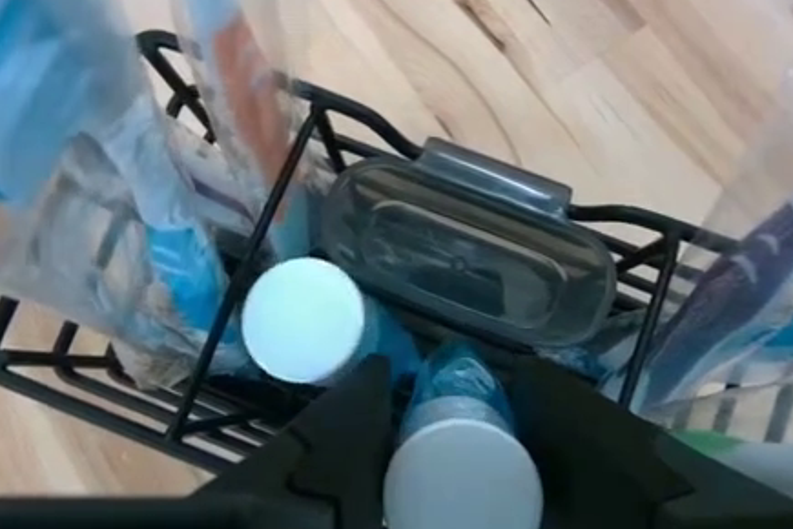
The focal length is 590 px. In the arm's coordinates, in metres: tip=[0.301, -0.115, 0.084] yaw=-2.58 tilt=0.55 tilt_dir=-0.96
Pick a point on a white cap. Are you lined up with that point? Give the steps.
White cap: at (307, 301)
Where the gripper would land: (436, 383)
Offset right in the picture ≈ -0.025 m
Offset up in the picture ≈ 0.012 m
Picture right, in the arm's axes = (cos(yaw), sin(yaw)) = (cos(-2.58), sin(-2.58)) = (-0.846, -0.533)
Picture up, in the arm's axes = (-sin(yaw), cos(yaw)) = (0.533, -0.846)
Move = offset right × picture right + offset up × picture up = -0.025 × (-0.846, -0.533) + 0.012 × (0.533, -0.846) = (0.028, 0.003) m
Goal = tip + move = (0.301, -0.115) + (0.028, 0.003) = (0.329, -0.112) m
Length of the move = √(0.028² + 0.003²) = 0.028 m
Lined up (within 0.02 m)? 0.028 ≥ 0.02, so no
